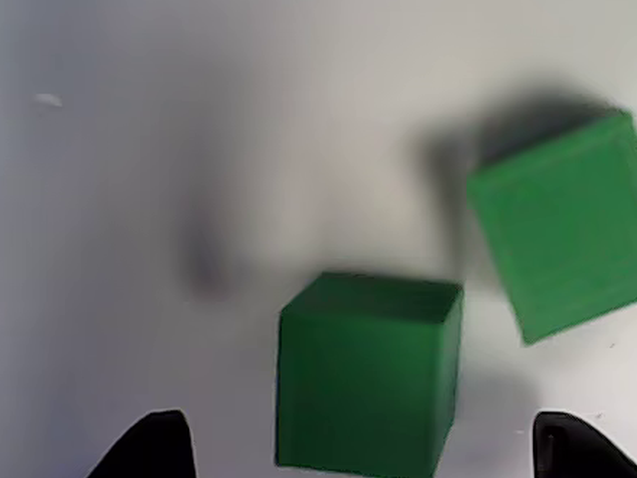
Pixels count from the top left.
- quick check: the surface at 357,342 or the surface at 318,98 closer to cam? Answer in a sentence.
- The surface at 357,342 is closer.
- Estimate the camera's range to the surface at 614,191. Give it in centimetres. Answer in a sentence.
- The surface at 614,191 sits about 8.8 cm away.
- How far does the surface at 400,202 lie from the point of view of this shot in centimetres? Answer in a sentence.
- I'd say 11.7 cm.
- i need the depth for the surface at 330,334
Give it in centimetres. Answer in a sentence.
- The camera is 9.6 cm from the surface at 330,334.
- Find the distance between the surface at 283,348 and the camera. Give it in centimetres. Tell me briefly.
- Close to 9.7 cm.
